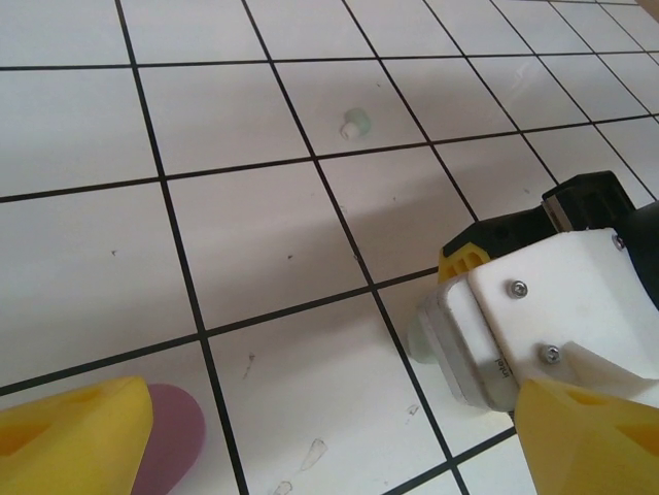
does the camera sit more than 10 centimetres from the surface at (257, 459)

yes

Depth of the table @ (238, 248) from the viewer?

roughly 23.3 centimetres

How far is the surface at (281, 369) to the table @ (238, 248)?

roughly 7.3 centimetres

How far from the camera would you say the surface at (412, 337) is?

roughly 23.3 centimetres

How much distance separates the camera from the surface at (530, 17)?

roughly 47.6 centimetres

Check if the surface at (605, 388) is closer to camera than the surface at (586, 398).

no

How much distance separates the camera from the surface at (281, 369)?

roughly 20.6 centimetres

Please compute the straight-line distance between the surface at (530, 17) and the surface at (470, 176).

roughly 30.3 centimetres

